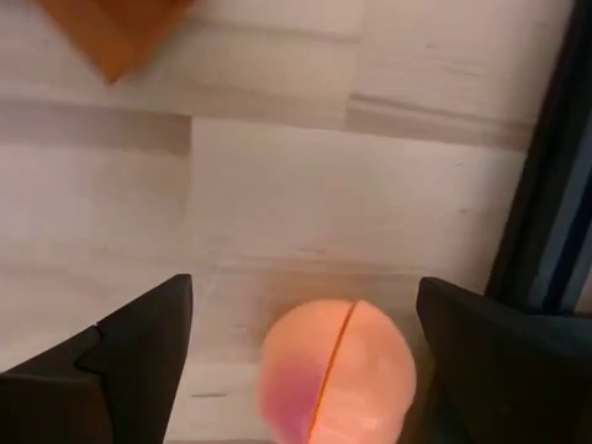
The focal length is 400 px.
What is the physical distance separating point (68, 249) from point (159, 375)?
87mm

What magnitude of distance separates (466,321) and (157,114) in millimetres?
111

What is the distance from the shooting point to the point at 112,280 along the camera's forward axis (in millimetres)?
146

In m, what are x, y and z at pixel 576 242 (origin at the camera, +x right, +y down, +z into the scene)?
(0.099, 0.007, 0.149)

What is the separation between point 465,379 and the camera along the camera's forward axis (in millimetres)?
90

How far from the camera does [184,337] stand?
0.305ft

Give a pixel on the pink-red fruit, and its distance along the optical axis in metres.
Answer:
(339, 369), 0.130 metres

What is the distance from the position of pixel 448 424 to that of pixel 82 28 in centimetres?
19.8

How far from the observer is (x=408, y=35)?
138mm

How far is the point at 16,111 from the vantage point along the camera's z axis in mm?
124

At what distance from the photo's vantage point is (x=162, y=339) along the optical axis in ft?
0.257

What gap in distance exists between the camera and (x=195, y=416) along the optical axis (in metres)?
0.170

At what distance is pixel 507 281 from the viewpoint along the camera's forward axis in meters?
0.159

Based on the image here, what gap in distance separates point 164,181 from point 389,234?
0.087 metres

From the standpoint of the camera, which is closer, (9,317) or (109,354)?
(109,354)

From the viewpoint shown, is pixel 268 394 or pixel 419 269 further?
pixel 419 269

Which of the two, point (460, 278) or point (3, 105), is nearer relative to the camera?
point (3, 105)

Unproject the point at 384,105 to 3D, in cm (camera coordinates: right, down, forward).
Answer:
(3.1, -4.1, 14.4)
